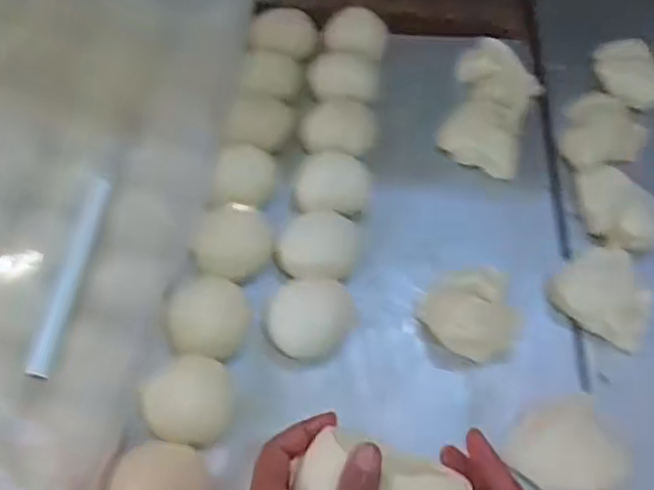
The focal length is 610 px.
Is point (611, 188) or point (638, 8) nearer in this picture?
point (611, 188)

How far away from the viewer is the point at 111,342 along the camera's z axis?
1.943ft

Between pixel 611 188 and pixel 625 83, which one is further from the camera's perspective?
pixel 625 83

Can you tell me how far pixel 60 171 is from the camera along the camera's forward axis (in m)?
0.709

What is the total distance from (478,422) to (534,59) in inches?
22.53

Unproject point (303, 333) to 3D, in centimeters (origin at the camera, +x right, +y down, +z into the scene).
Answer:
(-2.4, 9.1, 62.5)

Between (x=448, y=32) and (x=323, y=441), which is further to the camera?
(x=448, y=32)

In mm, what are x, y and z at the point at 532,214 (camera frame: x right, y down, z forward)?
(258, -38, 763)

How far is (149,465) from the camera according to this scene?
1.833ft

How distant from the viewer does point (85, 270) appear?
0.641 metres

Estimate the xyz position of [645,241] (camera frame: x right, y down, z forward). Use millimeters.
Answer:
(366, -4, 699)

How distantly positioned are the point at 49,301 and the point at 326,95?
43.6 cm

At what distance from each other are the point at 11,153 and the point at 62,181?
66 mm

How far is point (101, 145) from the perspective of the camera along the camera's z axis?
73.4 cm

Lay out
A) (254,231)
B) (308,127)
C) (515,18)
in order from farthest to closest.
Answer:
(515,18) > (308,127) > (254,231)

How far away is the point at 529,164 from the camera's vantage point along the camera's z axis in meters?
0.796

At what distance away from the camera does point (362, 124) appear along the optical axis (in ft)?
2.676

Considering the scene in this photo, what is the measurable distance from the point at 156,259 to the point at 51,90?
286 millimetres

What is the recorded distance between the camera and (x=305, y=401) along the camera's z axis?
61.1cm

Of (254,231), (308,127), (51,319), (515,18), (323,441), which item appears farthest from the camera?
(515,18)

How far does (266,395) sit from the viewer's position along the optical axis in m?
0.610

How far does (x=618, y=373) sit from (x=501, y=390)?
0.417 feet

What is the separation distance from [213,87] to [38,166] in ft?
0.771
